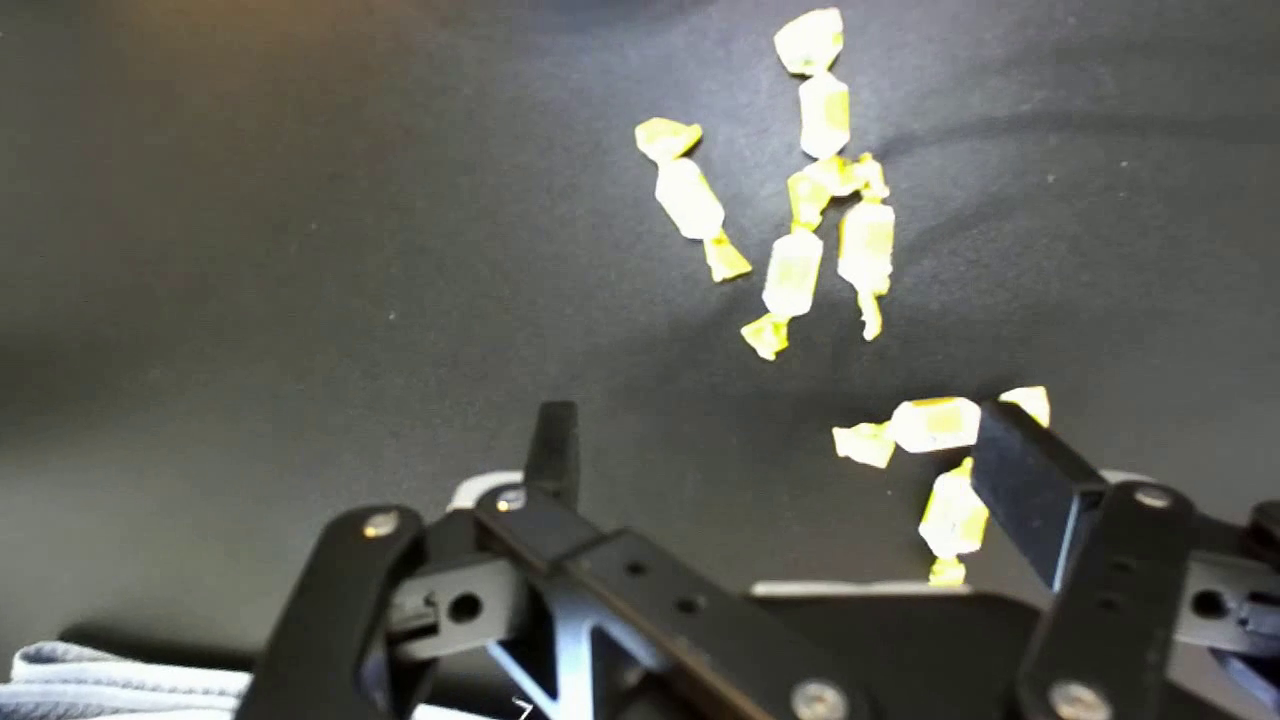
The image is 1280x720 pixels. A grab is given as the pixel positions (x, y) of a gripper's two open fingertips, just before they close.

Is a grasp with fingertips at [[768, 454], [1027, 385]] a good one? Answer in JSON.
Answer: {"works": true}

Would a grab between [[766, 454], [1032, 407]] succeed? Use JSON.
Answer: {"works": true}

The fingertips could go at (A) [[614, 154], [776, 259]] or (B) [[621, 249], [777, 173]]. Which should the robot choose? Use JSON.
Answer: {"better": "B", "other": "slips"}

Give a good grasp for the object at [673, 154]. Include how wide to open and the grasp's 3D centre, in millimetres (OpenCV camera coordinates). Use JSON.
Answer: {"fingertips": [[638, 226], [750, 179]], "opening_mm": 40, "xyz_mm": [16, -53, 243]}

